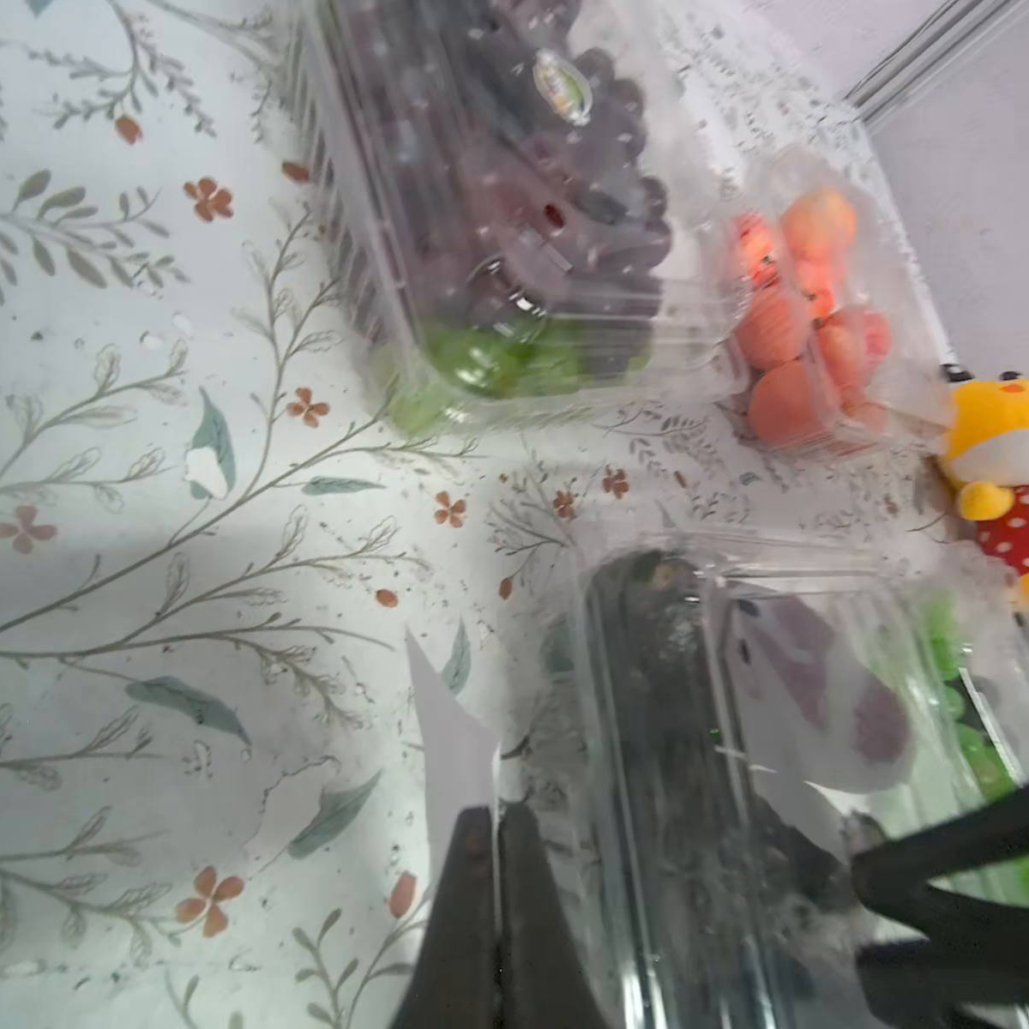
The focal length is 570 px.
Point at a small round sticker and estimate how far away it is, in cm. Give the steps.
Position in the image: (562, 83)
Edge pixels: (536, 57), (590, 117)
Span in pixels = √((590 − 536)² + (117 − 57)²) = 81 px
Physical span ≈ 2.4 cm
Depth = focal length × physical span / span in pixels = 570 × 2.4 / 81 = 16.9 cm
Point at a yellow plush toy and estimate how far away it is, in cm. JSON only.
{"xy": [1019, 437], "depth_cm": 41.9}
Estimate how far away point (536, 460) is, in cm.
24.6
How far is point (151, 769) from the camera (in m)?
0.148
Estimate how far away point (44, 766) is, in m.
0.138
